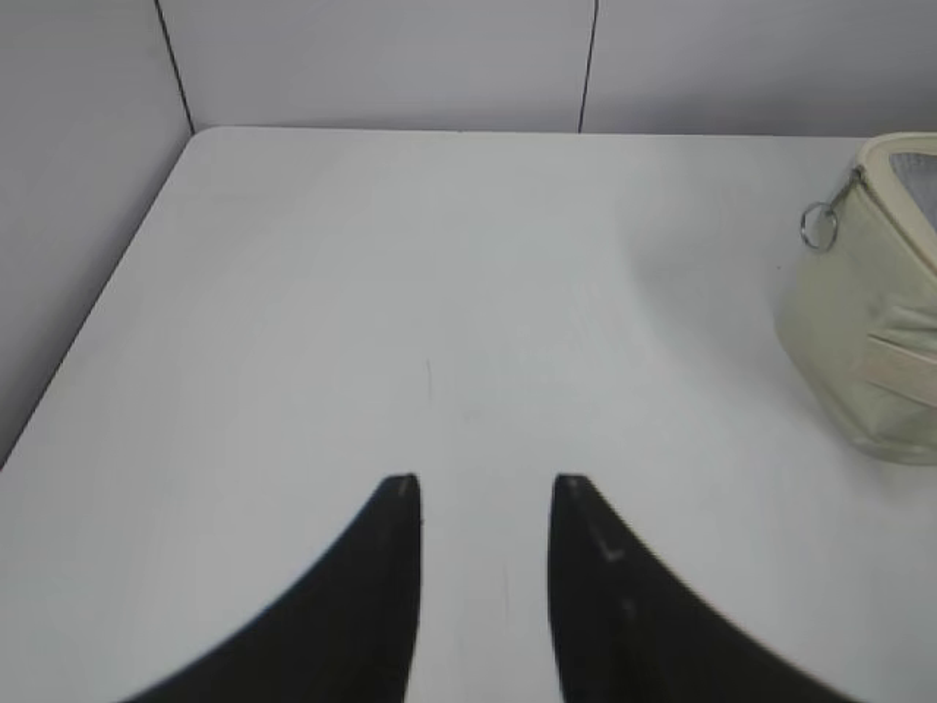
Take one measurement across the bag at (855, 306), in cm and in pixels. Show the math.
Actual size ≈ 16.2 cm
Edges: (855, 157), (855, 445)
Size in pixels = 445 - 157 = 288 px
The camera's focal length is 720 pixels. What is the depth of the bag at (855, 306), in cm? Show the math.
Depth = focal length · actual size / size in pixels = 720 · 16.2 / 288 = 40.5 cm
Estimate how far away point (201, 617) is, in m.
0.331
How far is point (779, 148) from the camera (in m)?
0.624
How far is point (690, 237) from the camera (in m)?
0.540
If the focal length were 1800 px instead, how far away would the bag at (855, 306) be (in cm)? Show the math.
Depth = focal length · actual size / size in pixels = 1800 · 16.2 / 288 = 101.2 cm
